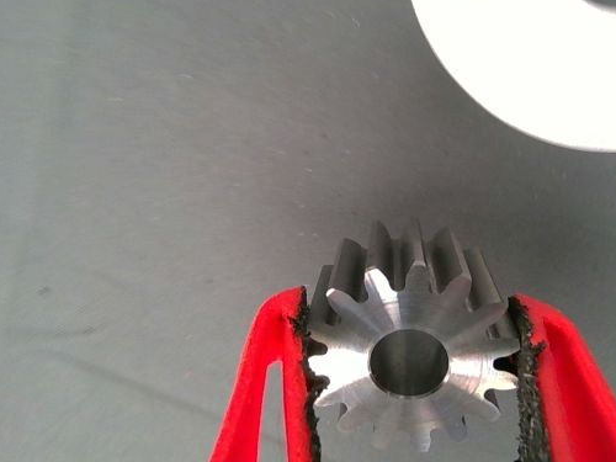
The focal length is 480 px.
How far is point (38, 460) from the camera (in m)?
0.212
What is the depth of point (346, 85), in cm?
16.5
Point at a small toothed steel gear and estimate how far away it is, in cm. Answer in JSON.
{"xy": [409, 320], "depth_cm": 8.7}
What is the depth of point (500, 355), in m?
0.087
